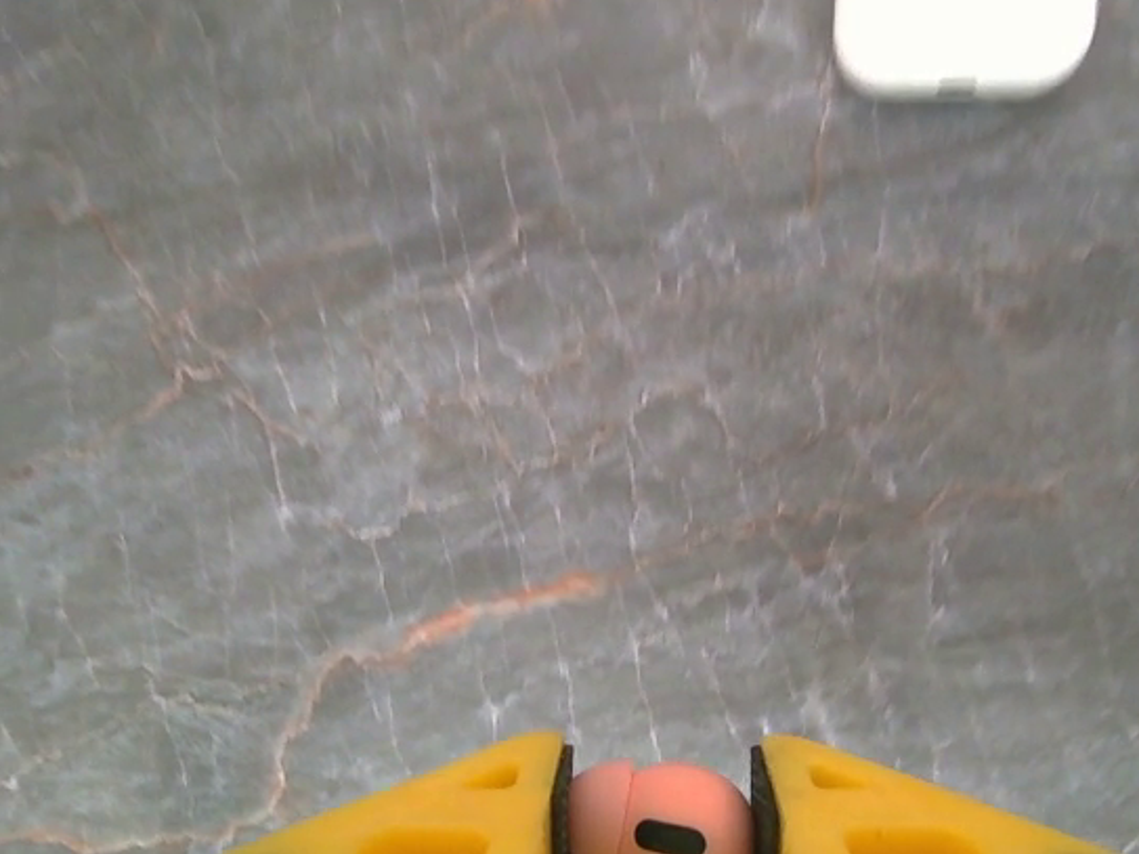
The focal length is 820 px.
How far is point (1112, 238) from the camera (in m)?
0.193
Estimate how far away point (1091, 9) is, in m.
0.184
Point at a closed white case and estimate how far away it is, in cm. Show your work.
Location: (968, 22)
Edge pixels: (833, 34), (1093, 34)
Size in pixels = 1093 - 833 = 260 px
Physical size ≈ 5.8 cm
Depth = focal length × physical size / size in pixels = 820 × 5.8 / 260 = 18.3 cm
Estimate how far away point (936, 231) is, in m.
0.201
